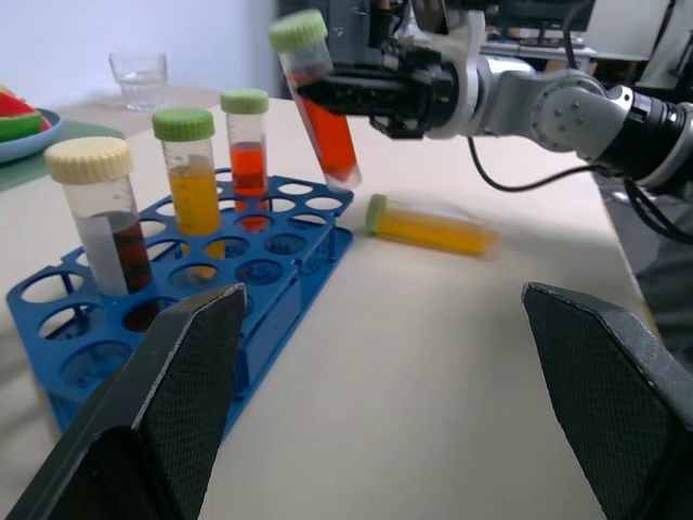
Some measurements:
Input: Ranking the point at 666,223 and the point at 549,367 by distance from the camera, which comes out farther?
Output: The point at 666,223.
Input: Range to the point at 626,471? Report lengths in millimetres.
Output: Around 64 mm.
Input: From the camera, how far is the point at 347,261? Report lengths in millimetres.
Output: Around 348 mm.
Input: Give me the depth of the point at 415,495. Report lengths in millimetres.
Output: Around 188 mm.
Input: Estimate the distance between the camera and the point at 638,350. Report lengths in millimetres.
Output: Around 65 mm.
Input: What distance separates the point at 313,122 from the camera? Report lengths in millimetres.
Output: Around 295 mm.
